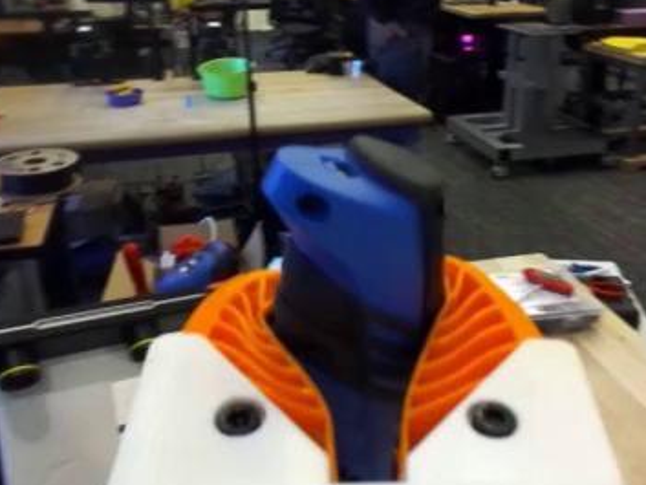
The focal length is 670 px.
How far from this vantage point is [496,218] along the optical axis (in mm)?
3150

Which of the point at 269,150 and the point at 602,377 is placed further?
the point at 269,150

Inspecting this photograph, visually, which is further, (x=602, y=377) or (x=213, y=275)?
(x=213, y=275)

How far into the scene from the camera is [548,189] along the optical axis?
3.49 m

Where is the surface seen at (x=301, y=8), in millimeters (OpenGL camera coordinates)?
(-212, 2286, -6505)

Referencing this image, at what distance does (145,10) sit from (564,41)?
3218 millimetres

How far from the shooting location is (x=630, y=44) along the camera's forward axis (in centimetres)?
349.9

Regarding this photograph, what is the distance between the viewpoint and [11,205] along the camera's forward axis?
61.31 inches

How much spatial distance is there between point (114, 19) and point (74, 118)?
9.638ft

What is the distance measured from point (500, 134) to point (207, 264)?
3033 mm

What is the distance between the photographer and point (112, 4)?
17.227 ft

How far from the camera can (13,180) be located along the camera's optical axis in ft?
5.28

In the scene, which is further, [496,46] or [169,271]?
[496,46]

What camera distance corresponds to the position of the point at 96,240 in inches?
110.01

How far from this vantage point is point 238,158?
2.89m

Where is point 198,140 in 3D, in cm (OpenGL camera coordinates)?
(-40.8, 33.8, -221.3)

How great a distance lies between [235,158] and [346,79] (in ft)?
1.97

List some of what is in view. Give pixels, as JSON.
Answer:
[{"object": "screwdriver", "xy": [355, 280]}]
